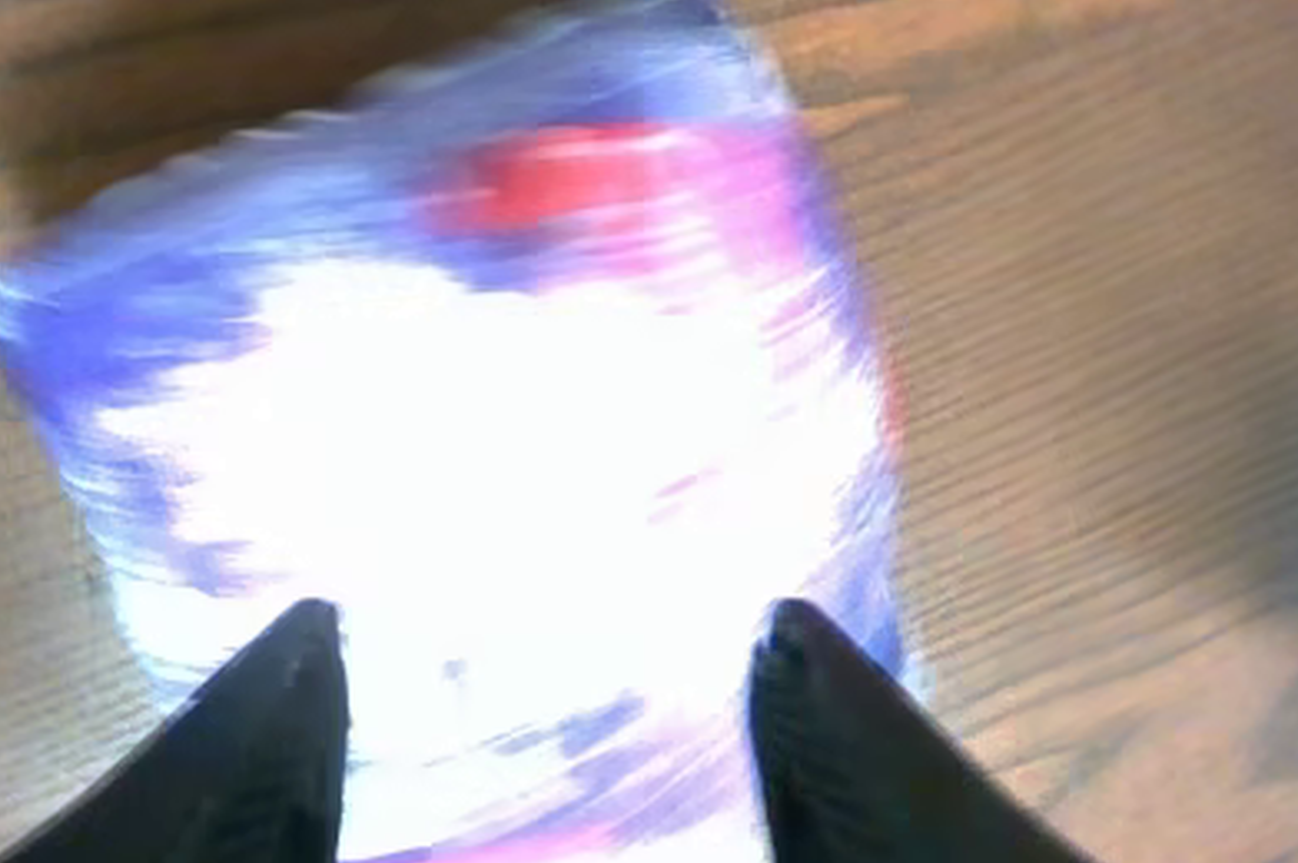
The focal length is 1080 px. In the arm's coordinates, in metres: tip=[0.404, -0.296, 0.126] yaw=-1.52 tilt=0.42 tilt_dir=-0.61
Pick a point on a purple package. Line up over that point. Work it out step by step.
Purple package: pixel (439, 356)
Where the gripper would land: (426, 462)
Offset right in the image ≈ 0.002 m
Offset up in the image ≈ 0.015 m
Image right, in the arm's axes = (cos(yaw), sin(yaw)) = (cos(-1.52), sin(-1.52)) = (0.051, -0.999)
Image up, in the arm's axes = (-sin(yaw), cos(yaw)) = (0.999, 0.051)
Move = offset right × image right + offset up × image up = 0.002 × (0.051, -0.999) + 0.015 × (0.999, 0.051) = (0.015, -0.001) m
New position = tip + move = (0.404, -0.296) + (0.015, -0.001) = (0.419, -0.297) m
Distance to move = √(0.015² + (-0.001)²) = 0.015 m
Lined up before the move (within 0.02 m)? 0.015 < 0.02, so yes
